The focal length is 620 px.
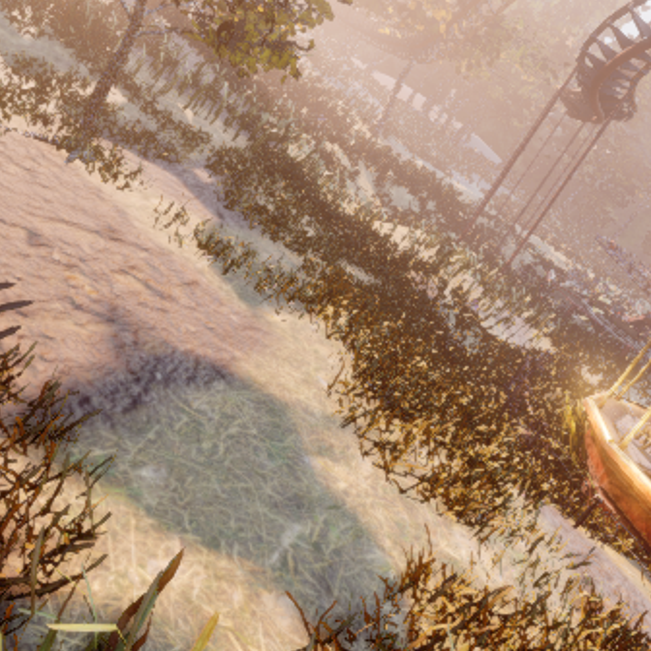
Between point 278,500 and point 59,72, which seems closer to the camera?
point 278,500

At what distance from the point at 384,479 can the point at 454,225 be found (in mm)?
28114

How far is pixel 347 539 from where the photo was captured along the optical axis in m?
6.38

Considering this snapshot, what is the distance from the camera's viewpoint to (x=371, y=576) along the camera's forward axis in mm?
6152

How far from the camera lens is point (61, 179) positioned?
9362 mm

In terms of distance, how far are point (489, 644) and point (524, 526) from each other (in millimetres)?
2956

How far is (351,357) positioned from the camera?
9.79 m

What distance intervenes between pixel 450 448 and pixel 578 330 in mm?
22430

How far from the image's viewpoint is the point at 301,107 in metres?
32.5

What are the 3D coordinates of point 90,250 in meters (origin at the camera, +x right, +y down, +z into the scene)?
(-3.06, -1.03, 8.11)

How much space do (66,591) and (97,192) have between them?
6760mm

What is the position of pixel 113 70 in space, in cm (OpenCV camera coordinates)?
(-347, -418, 962)

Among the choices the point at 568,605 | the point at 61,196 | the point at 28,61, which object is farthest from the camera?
the point at 28,61

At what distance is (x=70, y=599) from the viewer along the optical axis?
443 cm

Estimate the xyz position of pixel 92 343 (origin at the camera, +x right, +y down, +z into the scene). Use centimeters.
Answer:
(-241, 13, 662)

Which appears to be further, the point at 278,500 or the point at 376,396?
the point at 376,396

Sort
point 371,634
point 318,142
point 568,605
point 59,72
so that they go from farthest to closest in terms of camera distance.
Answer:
1. point 318,142
2. point 59,72
3. point 568,605
4. point 371,634

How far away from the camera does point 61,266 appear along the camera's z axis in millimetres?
7451

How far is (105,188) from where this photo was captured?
9.96 m

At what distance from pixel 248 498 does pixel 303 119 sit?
26.5 m

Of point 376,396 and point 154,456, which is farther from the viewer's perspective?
point 376,396

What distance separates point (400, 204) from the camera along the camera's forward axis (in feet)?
103

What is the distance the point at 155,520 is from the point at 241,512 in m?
0.84
